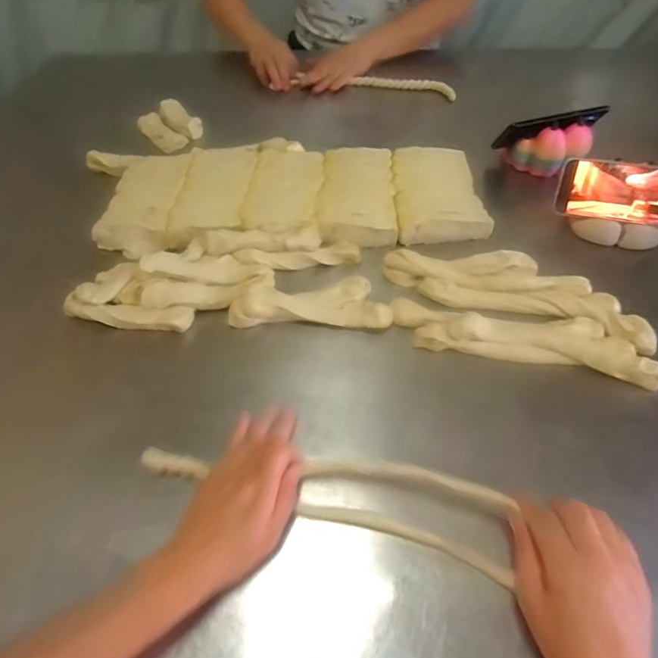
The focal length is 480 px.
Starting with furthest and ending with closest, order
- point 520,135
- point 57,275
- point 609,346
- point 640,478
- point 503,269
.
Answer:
point 57,275, point 520,135, point 503,269, point 609,346, point 640,478

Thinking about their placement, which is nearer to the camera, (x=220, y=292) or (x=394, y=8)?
(x=220, y=292)

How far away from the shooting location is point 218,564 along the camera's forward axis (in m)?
0.363

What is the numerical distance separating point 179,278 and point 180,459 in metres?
0.228

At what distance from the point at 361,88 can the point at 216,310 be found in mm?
656

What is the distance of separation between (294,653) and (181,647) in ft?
0.288

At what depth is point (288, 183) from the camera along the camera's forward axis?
2.219ft

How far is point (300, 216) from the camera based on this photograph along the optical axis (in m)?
0.638

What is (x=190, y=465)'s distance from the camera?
1.479 feet

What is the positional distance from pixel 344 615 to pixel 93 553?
21.8cm

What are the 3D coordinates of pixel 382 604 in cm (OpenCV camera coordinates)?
(4.1, 21.8, 39.8)

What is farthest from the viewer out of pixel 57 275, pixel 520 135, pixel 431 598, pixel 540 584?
pixel 57 275

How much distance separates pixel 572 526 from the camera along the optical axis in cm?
35.9

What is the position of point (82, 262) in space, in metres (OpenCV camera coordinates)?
(-0.560, -0.153, 1.045)

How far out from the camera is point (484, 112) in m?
1.185

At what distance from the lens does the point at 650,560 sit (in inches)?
16.15

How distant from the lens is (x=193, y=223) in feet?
2.044

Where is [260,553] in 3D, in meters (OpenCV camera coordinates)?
(-0.055, 0.174, 0.385)

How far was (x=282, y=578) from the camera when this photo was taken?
0.406 meters

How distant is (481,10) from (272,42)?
0.841 meters

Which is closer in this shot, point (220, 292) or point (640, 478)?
point (640, 478)

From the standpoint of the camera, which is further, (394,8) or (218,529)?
(394,8)

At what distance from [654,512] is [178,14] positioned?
5.468ft
